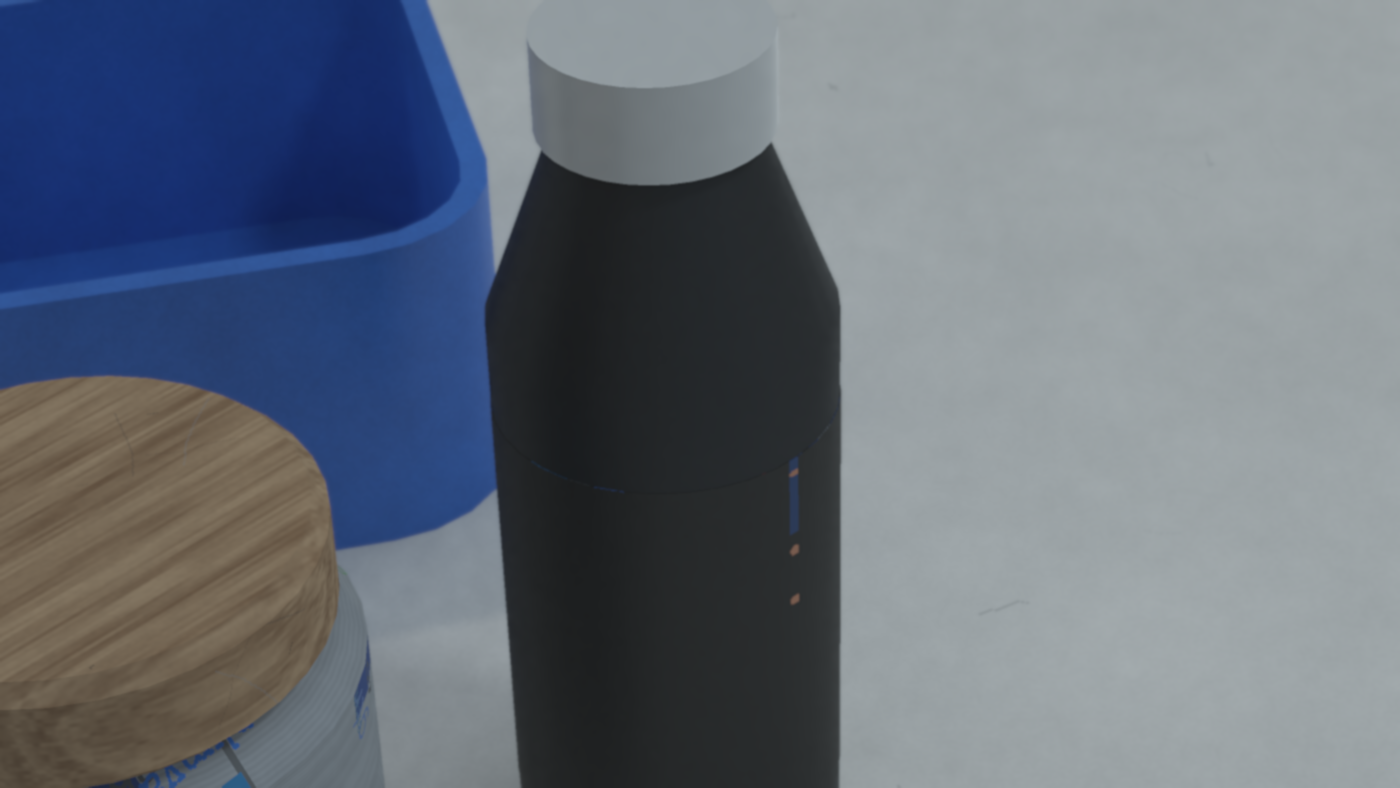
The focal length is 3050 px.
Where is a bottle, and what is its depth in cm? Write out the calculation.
Pixel: (666, 414)
Opposite edges: (490, 394), (840, 394)
Size in the image = 840 - 490 = 350 px
Real size ≈ 4.4 cm
Distance = focal length · real size / size in the image = 3050 · 4.4 / 350 = 38.3 cm
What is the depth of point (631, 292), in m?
0.364
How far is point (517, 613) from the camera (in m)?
0.402
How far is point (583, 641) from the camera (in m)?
0.392
